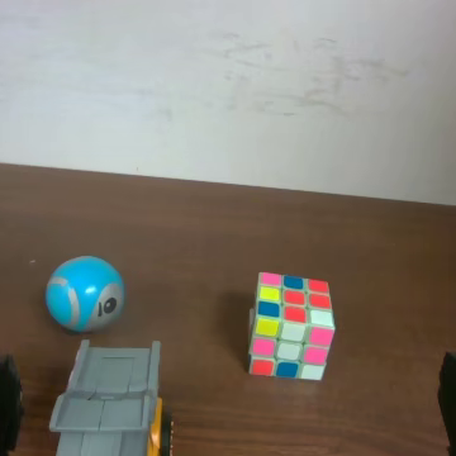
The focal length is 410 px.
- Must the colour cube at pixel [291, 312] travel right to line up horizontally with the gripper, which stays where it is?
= no
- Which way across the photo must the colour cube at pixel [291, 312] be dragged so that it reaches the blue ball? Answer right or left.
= left
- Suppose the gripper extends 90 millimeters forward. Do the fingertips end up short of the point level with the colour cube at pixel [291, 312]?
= yes
